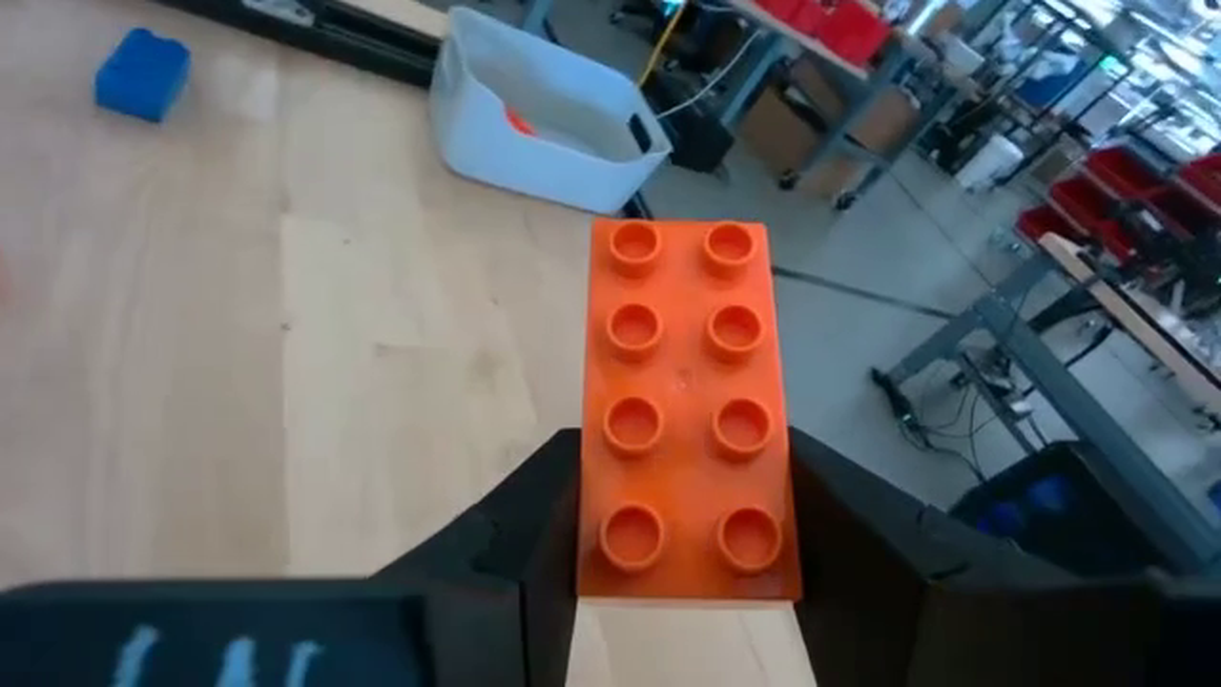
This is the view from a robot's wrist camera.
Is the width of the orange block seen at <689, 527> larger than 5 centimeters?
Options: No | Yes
No
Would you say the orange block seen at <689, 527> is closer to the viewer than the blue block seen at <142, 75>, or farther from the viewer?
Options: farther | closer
closer
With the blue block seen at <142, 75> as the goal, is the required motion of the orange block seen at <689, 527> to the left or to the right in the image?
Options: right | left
left
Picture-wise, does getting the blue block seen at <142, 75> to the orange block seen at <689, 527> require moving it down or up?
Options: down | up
down
